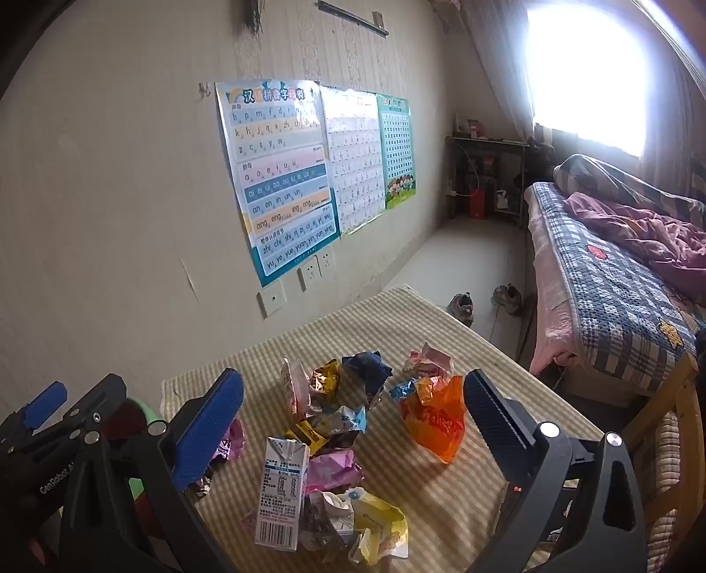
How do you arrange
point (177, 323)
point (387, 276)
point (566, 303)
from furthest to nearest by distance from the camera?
point (387, 276), point (177, 323), point (566, 303)

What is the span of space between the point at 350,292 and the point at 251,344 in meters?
0.522

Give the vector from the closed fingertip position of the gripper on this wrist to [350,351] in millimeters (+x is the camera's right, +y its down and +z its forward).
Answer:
(-6, 53, 312)

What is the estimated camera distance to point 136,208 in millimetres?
400

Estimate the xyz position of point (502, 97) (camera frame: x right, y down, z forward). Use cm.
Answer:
(129.0, -174.0, 159.9)

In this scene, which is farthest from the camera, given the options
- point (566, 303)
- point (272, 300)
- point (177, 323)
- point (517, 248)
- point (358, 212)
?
point (517, 248)

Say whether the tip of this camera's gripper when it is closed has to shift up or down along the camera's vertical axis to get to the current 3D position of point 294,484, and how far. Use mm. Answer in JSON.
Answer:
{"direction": "down", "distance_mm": 128}

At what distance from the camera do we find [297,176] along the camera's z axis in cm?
76.2

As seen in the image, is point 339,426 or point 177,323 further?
point 177,323

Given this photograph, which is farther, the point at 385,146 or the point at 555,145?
the point at 555,145

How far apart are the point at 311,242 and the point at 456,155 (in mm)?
1879

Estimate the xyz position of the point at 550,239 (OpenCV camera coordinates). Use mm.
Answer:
(640, -187, 695)

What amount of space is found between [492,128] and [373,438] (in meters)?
2.636

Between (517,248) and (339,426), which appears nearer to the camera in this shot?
(339,426)

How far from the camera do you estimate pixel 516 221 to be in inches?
78.25

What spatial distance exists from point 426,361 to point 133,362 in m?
0.614

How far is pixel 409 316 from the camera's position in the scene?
50.1 centimetres

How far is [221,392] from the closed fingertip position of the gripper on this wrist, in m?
0.065

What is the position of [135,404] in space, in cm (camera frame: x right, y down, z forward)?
(-37.0, 18.1, 32.1)

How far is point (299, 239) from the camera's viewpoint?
844 mm

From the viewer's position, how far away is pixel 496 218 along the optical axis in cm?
214.3

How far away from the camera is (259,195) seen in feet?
2.190

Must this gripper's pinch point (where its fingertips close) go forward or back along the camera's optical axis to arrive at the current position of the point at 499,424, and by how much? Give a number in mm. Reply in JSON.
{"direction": "back", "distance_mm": 56}

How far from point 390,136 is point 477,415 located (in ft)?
4.447

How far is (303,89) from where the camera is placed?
0.660 meters

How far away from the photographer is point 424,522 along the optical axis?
20.3 cm

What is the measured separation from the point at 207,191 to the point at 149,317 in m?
0.320
